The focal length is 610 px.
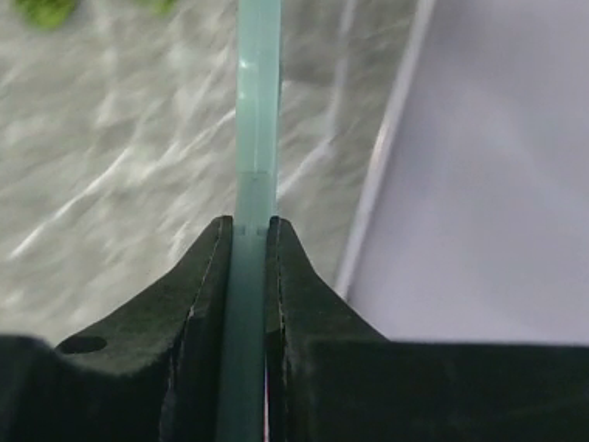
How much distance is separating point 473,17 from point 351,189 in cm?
12.1

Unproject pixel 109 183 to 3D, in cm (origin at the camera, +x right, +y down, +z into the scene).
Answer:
(-9.6, -1.9, 31.1)

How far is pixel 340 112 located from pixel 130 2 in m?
0.129

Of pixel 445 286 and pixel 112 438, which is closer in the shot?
pixel 112 438

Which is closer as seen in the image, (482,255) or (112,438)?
(112,438)

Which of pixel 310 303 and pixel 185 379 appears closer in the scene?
pixel 185 379

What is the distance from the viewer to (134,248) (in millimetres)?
333

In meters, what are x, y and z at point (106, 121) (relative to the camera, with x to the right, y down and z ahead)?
(-0.093, -0.049, 0.295)

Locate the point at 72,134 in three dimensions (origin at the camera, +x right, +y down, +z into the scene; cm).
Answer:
(-10.9, -4.2, 29.1)

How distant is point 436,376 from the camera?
0.033 metres

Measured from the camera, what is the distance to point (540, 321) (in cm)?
31.2

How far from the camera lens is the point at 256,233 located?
130 mm

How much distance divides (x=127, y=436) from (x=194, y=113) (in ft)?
0.889

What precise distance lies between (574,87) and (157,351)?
27.7 cm

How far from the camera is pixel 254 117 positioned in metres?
0.136

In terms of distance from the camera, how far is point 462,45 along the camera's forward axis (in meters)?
0.345

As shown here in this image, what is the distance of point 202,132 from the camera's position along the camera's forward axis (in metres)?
0.316

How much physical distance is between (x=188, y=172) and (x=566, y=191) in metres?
0.190

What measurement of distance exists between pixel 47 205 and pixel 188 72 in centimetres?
9.8

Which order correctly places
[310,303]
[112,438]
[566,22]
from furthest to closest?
1. [566,22]
2. [310,303]
3. [112,438]

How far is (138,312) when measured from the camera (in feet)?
0.287

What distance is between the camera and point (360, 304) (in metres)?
0.437

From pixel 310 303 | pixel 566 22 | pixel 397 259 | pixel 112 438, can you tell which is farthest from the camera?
pixel 397 259
